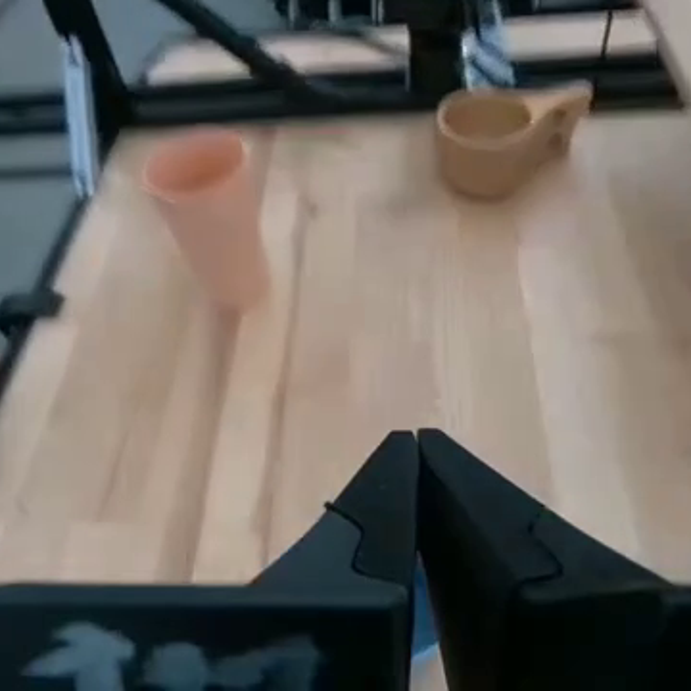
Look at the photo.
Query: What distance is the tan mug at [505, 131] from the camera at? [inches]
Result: 22.6 in
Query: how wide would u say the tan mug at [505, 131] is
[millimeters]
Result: 86 mm
